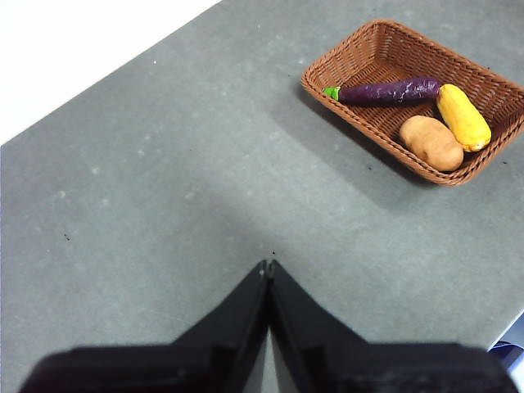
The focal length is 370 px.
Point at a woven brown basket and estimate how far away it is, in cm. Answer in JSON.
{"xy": [373, 50], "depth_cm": 64.1}
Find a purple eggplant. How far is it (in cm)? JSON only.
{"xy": [385, 91], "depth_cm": 54.8}
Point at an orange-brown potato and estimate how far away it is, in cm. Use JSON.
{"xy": [431, 142], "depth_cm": 47.7}
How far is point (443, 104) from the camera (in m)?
0.52
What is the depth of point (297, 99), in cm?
64.1
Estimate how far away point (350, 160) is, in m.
0.56
